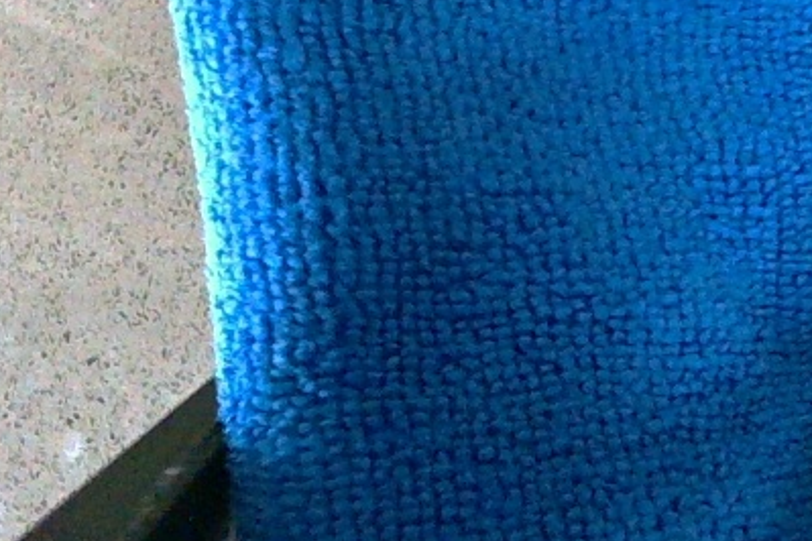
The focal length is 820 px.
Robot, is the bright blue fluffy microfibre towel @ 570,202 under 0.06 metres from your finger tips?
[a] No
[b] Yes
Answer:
b
